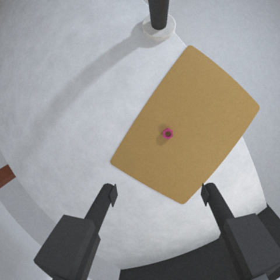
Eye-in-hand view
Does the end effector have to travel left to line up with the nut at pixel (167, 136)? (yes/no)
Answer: No.
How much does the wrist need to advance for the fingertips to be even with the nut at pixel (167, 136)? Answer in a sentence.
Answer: The fingertips would draw level with the nut at pixel (167, 136) after a forward move of 26.4 cm.
